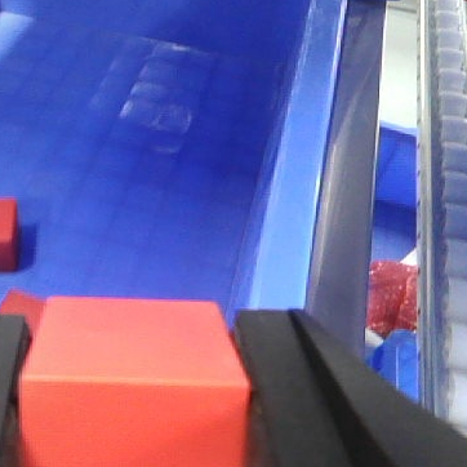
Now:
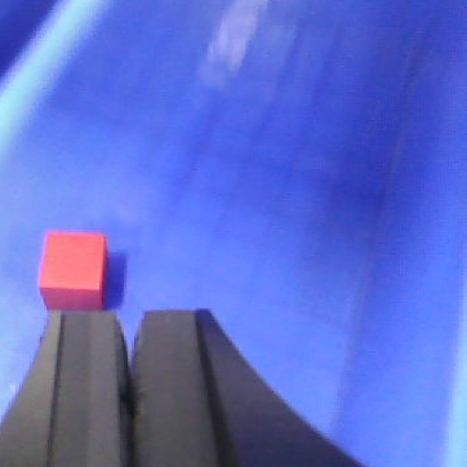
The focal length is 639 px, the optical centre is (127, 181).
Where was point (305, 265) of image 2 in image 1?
[194, 225]
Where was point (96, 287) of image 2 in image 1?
[7, 239]
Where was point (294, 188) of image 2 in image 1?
[184, 169]
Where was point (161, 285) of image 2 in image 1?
[69, 248]
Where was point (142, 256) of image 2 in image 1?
[51, 226]
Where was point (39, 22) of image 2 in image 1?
out of view
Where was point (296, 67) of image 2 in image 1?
[184, 79]
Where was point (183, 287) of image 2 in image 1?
[88, 248]
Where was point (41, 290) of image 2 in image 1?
out of view
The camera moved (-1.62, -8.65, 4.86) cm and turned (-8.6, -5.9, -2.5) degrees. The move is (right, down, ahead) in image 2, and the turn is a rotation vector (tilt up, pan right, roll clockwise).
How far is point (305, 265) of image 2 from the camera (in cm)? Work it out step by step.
In image 1: (194, 225)
Lens distortion: small
With the camera's turn undone = (194, 225) rotated by (8.6, 5.9, 2.5) degrees = (262, 133)
Parallax in y = 133 - 265 = -132 px
Pixels from centre = 133 - 181 = -48 px
Depth = (focal length * move down - pixels from centre * move ahead) / parallax = (639 * (-8.65) - (-48) * 4.86) / (-132) = (-5527.35 - (-233.28)) / (-132) = -5294.07 / (-132) = 40.1 cm
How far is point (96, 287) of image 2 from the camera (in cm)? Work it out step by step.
In image 1: (7, 239)
Lens distortion: small
With the camera's turn undone = (7, 239) rotated by (8.6, 5.9, 2.5) degrees = (74, 139)
Parallax in y = 139 - 287 = -148 px
Pixels from centre = 139 - 181 = -42 px
Depth = (focal length * move down - pixels from centre * move ahead) / parallax = (639 * (-8.65) - (-42) * 4.86) / (-148) = (-5527.35 - (-204.12)) / (-148) = -5323.23 / (-148) = 36.0 cm
